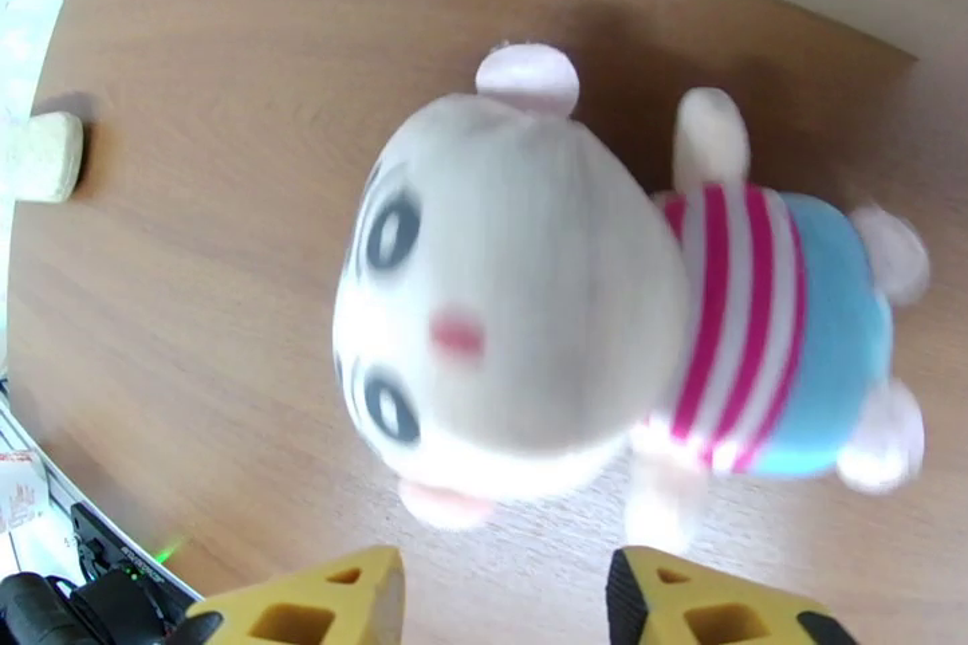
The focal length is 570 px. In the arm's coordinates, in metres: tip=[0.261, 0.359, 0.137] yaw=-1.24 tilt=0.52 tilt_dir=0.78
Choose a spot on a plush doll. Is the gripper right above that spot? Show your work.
Plush doll: pixel (565, 321)
Spot straight below the gripper: (604, 403)
Offset right in the image ≈ 0.001 m
Offset up in the image ≈ 0.041 m
Image right, in the arm's axes = (cos(yaw), sin(yaw)) = (cos(-1.24), sin(-1.24)) = (0.325, -0.946)
Image up, in the arm's axes = (-sin(yaw), cos(yaw)) = (0.946, 0.325)
Move = offset right · image right + offset up · image up = 0.001 · (0.325, -0.946) + 0.041 · (0.946, 0.325) = (0.039, 0.012) m
Target = tip + move = (0.261, 0.359) + (0.039, 0.012) = (0.300, 0.371) m
Length of the move = √(0.039² + 0.012²) = 0.041 m
Lined up (within 0.02 m)? 0.041 ≥ 0.02, so no
